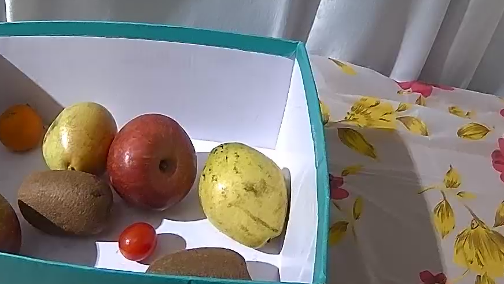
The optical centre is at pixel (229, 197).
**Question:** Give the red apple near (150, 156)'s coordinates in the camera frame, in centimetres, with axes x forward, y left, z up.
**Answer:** (29.0, 6.2, 2.3)

